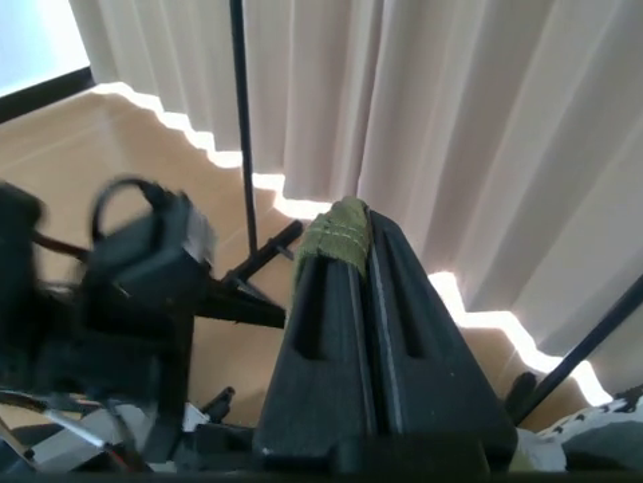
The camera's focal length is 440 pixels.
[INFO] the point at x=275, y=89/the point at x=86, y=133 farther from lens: point at x=86, y=133
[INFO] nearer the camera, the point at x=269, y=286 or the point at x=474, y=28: point at x=474, y=28
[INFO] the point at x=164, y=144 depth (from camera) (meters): 1.45
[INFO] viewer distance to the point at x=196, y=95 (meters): 1.31
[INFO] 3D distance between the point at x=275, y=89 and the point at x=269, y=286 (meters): 0.50
